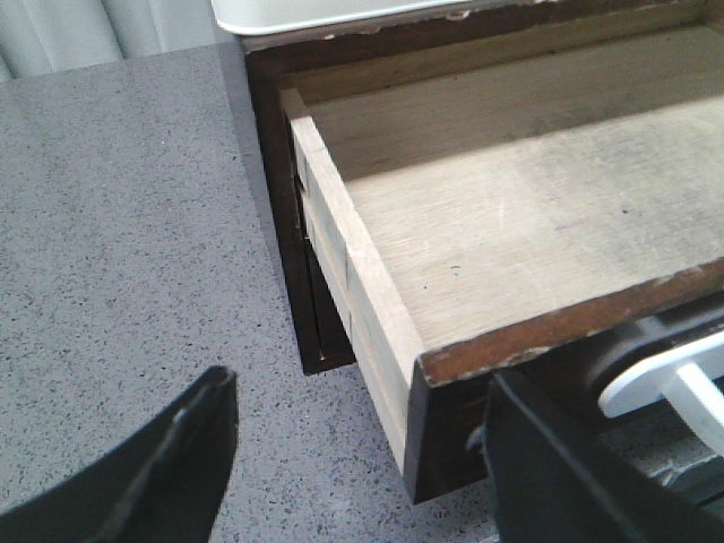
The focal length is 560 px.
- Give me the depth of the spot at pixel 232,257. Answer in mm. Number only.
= 422
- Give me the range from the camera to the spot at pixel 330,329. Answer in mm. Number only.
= 318
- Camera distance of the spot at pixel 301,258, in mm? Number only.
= 273
